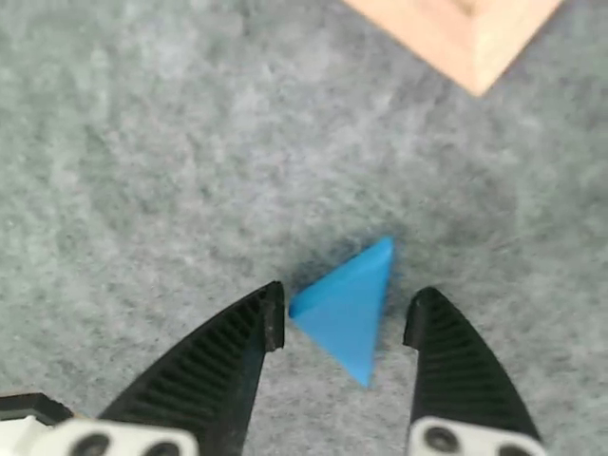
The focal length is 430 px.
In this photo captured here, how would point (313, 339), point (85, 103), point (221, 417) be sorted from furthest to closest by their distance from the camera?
point (313, 339) > point (85, 103) > point (221, 417)

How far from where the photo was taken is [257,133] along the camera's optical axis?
4.10 inches

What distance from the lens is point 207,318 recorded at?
136 mm

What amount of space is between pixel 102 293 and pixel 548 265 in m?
0.13

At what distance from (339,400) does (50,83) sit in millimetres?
128

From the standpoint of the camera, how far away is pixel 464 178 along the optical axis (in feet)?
0.35

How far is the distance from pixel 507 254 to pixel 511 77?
0.05 m

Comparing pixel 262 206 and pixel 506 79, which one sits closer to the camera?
pixel 506 79

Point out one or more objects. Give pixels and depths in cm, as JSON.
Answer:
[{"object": "small light-blue triangle", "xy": [344, 318], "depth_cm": 12.2}, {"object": "tray", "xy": [456, 28], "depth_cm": 8.3}]

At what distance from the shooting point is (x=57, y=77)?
101 mm

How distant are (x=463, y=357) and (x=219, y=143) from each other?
0.246 ft

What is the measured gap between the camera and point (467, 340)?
10.1 cm

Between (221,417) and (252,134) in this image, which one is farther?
(252,134)

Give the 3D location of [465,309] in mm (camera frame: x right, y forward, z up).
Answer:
(48, 125, -25)

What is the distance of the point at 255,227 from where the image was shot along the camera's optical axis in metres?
0.12

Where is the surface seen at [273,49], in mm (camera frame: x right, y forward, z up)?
(-6, 95, 38)

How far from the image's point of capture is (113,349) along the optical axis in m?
0.15

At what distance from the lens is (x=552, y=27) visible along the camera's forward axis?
0.289ft
